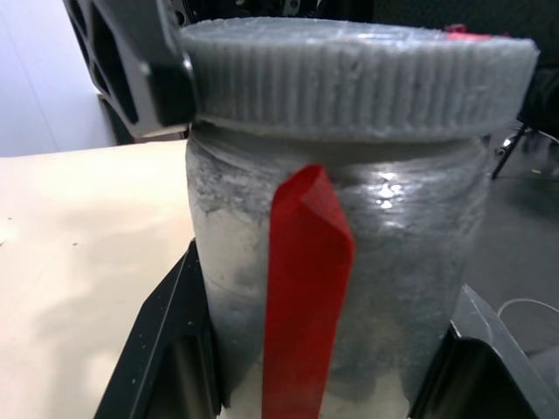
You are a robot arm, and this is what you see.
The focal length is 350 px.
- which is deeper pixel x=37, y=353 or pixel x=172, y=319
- pixel x=37, y=353
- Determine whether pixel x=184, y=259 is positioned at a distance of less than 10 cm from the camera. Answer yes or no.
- yes
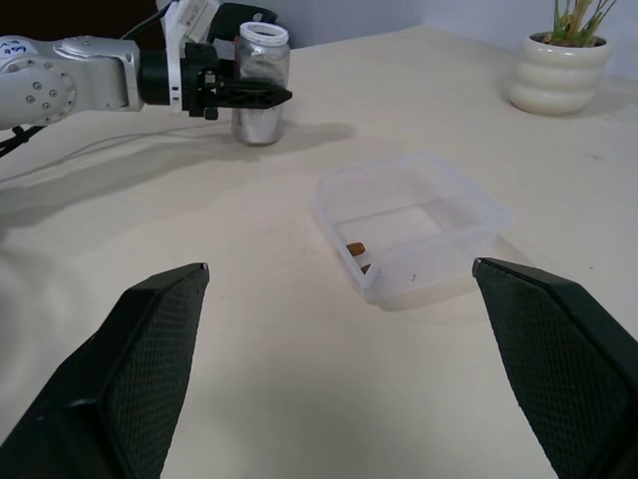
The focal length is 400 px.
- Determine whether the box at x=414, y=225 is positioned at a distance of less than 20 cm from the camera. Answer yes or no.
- no
